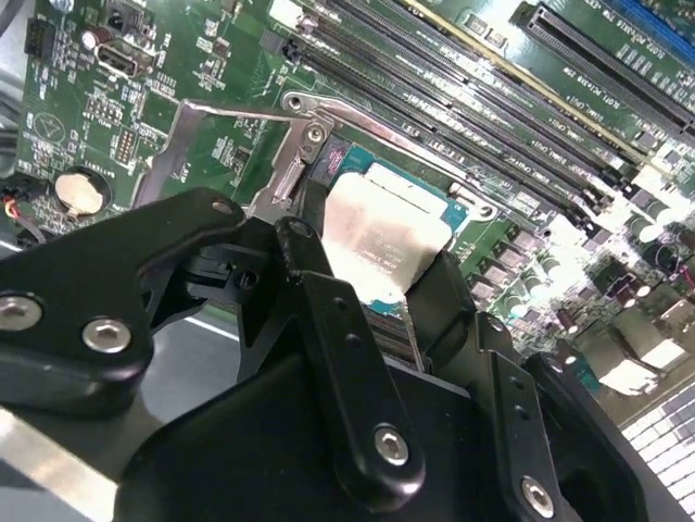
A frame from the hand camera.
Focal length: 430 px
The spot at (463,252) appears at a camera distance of 8 inches.
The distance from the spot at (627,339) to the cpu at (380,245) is 6 inches.
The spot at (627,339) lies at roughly 8 inches from the camera.
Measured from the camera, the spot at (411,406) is 3 inches away.
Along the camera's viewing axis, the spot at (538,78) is 6 inches out.
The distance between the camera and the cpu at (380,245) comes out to 6 inches.
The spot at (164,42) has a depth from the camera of 6 inches.
